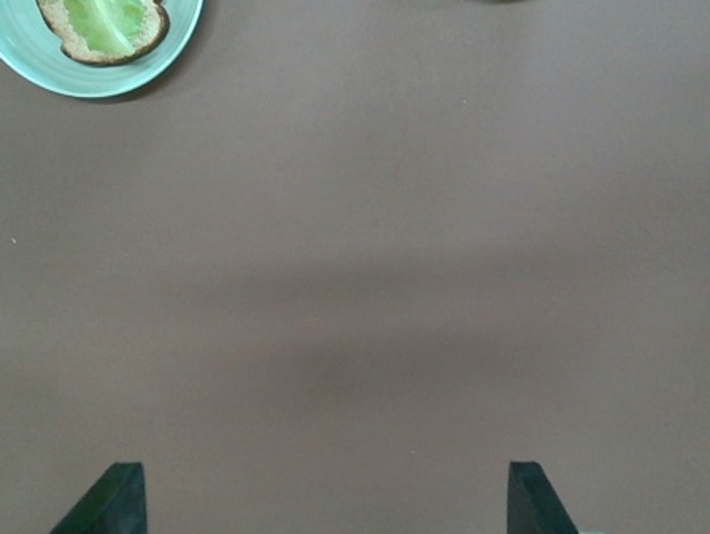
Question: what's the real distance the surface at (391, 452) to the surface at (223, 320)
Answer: ~0.197m

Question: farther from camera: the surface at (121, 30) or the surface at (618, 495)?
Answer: The surface at (618, 495)

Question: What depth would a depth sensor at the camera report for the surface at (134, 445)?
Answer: ~0.591m

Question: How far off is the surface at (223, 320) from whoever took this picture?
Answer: ~0.560m

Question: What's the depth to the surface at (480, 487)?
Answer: ~0.577m

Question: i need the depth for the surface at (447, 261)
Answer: ~0.535m

